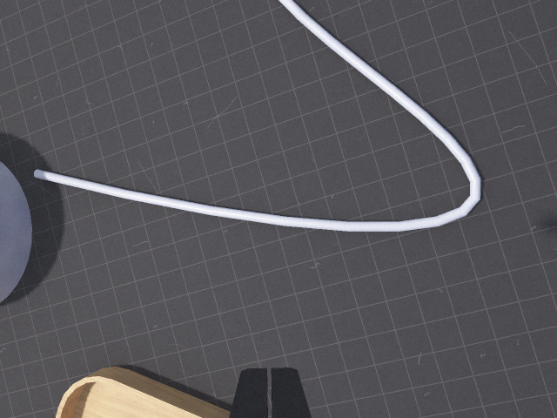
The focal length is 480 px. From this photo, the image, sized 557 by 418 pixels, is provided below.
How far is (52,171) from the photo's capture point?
0.880 feet

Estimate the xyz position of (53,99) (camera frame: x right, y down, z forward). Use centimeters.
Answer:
(-12.5, -6.1, 26.8)

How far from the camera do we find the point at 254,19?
24.0 centimetres

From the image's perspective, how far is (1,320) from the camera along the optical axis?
276 mm

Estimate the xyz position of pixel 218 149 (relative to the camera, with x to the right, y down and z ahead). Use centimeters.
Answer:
(-3.1, -3.0, 24.5)

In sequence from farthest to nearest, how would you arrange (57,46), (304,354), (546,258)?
(57,46) → (304,354) → (546,258)

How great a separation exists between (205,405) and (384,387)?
0.292 feet

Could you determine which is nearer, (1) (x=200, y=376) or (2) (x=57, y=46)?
(1) (x=200, y=376)

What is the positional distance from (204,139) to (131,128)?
0.042 m

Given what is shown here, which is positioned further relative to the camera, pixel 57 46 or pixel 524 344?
pixel 57 46

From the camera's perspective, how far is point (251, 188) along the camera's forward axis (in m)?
0.241

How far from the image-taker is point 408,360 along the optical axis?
0.223 meters

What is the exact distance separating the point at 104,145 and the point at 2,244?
73 millimetres

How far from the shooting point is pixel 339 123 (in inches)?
9.06

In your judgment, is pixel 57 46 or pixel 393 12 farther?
pixel 57 46

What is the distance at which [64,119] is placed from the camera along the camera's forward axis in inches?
10.48

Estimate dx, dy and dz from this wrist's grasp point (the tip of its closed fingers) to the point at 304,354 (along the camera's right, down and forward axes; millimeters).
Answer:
(14, 41, 150)

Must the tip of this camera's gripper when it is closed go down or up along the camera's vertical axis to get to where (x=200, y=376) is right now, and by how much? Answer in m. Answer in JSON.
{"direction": "down", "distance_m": 0.056}

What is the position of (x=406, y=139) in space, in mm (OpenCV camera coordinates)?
(59, -32, 223)

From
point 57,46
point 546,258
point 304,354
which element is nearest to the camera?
point 546,258

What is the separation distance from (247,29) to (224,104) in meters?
0.039

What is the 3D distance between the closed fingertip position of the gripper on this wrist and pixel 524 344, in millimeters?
170

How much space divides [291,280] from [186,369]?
0.073m

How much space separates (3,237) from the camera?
25.1 cm

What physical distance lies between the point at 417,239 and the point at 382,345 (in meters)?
0.052

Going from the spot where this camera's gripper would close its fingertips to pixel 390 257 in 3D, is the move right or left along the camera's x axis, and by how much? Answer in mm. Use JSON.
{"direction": "right", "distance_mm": 54}

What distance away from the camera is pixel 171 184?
25.1 cm
